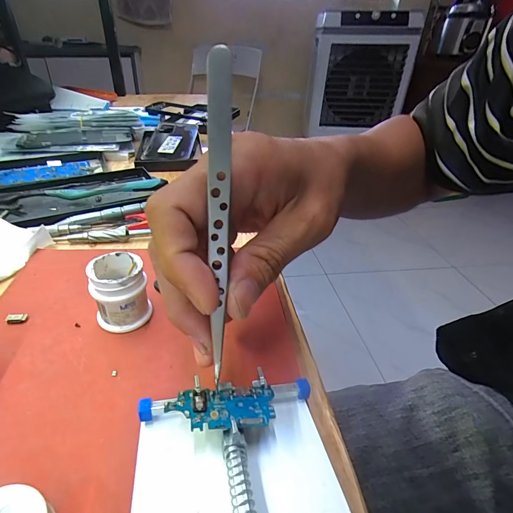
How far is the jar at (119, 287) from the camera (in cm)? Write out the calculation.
Edges: (109, 252), (129, 332)
Physical span parallel to the image plane ≈ 5.2 cm
Apparent span = √((129 − 109)² + (332 − 252)²) = 82 px
Focal length ≈ 330 px
Distance = focal length × physical span ÷ apparent span = 330 × 5.2 ÷ 82 = 20.9 cm
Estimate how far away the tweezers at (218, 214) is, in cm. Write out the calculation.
Edges: (218, 44), (218, 383)
Physical span parallel to the image plane ≈ 13.5 cm
Apparent span = 383 − 44 = 339 px
Distance = focal length × physical span ÷ apparent span = 330 × 13.5 ÷ 339 = 13.1 cm
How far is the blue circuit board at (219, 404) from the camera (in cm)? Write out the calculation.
Edges: (163, 411), (272, 404)
Physical span parallel to the image plane ≈ 4.8 cm
Apparent span = √((272 − 163)² + (411 − 404)²) = 109 px
Distance = focal length × physical span ÷ apparent span = 330 × 4.8 ÷ 109 = 14.5 cm
